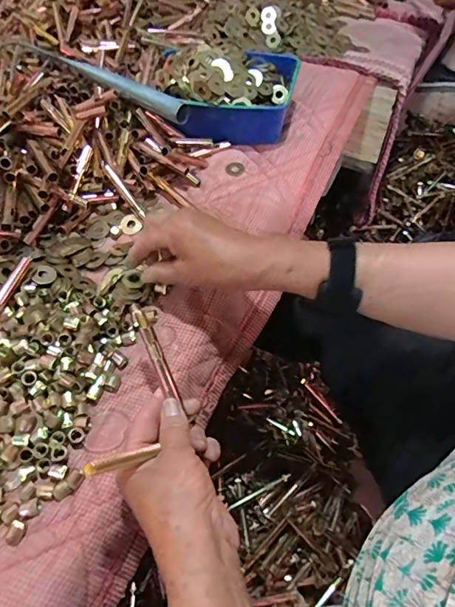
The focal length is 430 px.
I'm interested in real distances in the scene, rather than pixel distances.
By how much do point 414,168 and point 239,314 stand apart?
84.6 centimetres

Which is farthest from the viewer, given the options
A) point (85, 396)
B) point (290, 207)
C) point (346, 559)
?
point (346, 559)

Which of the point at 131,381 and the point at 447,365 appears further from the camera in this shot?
the point at 447,365

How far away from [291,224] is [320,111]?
0.722 feet

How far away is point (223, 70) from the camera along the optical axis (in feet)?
1.840

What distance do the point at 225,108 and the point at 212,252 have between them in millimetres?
274

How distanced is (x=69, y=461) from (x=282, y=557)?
0.374m

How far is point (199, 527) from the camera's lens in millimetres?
271

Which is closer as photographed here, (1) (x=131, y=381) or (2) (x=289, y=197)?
(1) (x=131, y=381)

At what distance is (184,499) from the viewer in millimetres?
281

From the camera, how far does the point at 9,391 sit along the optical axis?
0.377 metres

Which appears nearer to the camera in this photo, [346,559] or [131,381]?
[131,381]

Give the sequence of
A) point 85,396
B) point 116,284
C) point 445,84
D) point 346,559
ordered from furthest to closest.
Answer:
point 445,84
point 346,559
point 116,284
point 85,396

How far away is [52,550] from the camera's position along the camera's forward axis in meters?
0.323

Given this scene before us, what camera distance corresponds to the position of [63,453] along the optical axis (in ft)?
1.187

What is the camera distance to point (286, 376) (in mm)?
812

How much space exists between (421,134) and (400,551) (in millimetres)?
1042

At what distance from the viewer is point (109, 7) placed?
73.2 centimetres

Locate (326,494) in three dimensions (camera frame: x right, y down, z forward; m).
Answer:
(0.145, 0.281, 0.638)

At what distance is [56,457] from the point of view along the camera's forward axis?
1.173ft

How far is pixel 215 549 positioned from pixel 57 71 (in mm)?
718

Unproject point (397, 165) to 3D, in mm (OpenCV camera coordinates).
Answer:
(435, -354, 1110)

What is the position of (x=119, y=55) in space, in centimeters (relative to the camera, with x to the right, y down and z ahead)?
(-17.4, -39.9, 69.7)
